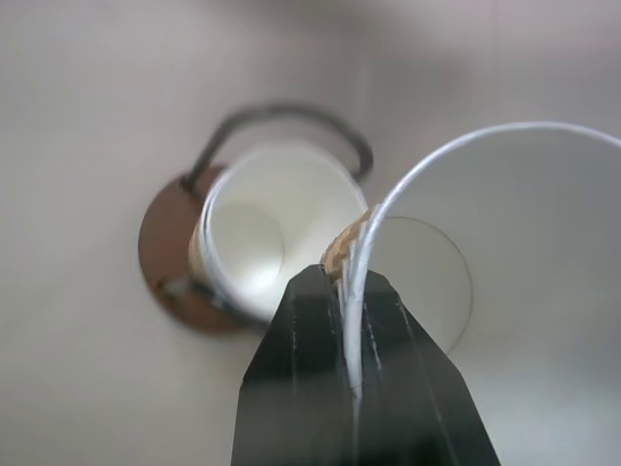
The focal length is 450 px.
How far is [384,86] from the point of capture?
353 mm

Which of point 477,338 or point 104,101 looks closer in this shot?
point 477,338

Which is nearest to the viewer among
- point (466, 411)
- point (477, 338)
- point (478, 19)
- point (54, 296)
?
point (466, 411)

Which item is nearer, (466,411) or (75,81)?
(466,411)

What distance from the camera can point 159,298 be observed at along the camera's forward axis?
0.26m

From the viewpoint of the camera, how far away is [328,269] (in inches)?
3.40

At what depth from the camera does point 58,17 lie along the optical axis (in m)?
0.26

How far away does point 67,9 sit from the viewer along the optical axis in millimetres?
258

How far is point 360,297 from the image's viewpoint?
2.75 inches

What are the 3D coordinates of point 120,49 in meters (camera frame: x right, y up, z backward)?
(-0.117, 0.114, -0.269)

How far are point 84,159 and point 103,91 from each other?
0.04m

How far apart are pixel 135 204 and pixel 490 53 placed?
0.34 m

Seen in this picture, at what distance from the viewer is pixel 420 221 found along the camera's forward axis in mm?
130

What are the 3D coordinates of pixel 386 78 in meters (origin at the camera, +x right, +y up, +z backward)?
(0.060, 0.121, -0.356)

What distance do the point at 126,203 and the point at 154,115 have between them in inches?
2.30

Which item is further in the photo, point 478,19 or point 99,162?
point 478,19

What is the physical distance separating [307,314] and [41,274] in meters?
0.22

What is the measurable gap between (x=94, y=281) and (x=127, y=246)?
0.03m

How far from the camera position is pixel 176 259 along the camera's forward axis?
0.858 feet

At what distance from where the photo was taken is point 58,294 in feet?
0.78

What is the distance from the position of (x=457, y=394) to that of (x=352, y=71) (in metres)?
0.31

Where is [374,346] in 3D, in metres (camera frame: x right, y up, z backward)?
(0.009, -0.016, -0.064)

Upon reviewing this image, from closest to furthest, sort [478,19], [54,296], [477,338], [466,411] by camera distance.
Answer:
[466,411], [477,338], [54,296], [478,19]
